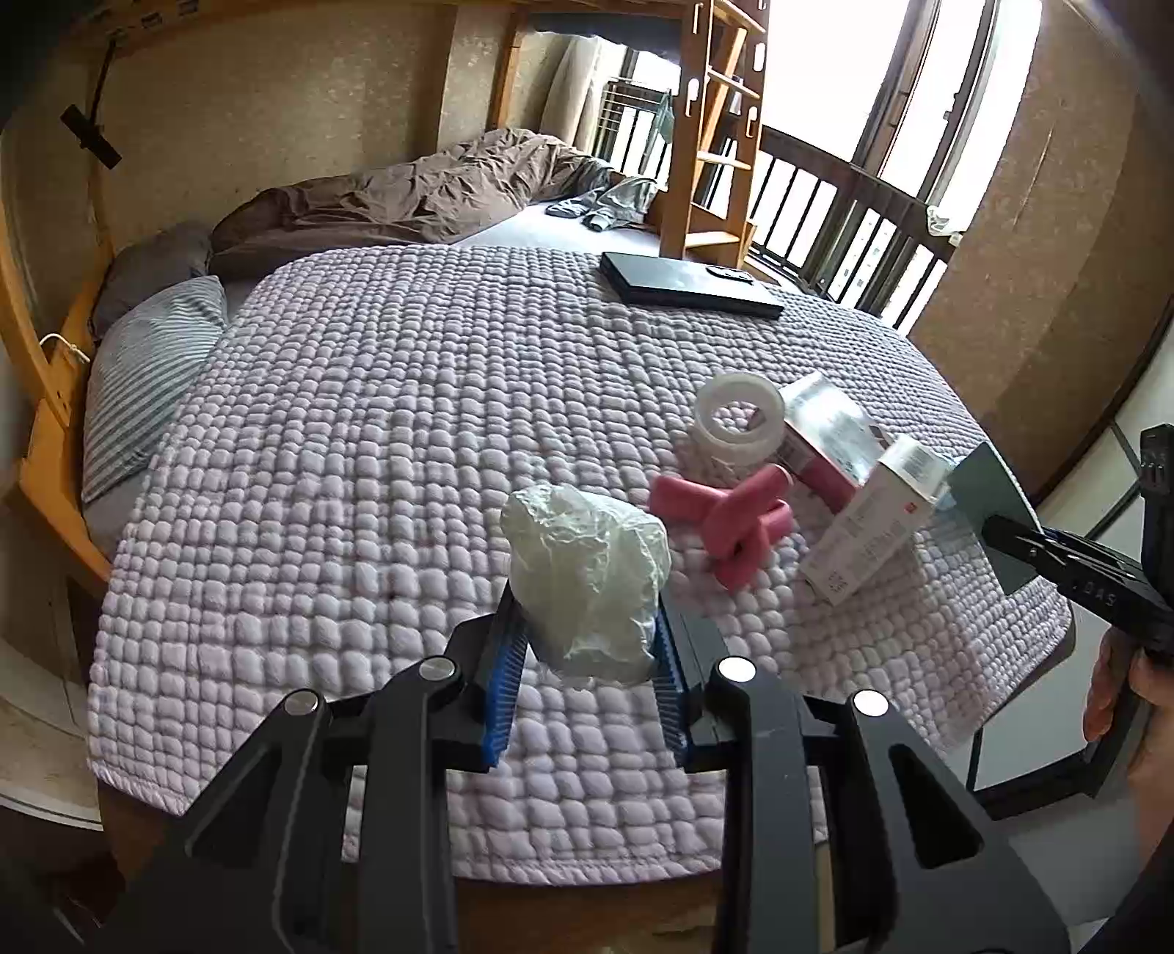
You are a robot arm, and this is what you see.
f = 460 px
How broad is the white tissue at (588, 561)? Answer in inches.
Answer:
1.3 in.
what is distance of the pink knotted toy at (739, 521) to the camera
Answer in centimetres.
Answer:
16.3 cm.
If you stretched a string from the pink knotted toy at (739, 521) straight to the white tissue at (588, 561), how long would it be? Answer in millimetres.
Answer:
88 mm.
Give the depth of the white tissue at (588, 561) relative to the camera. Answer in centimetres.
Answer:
9.7 cm.
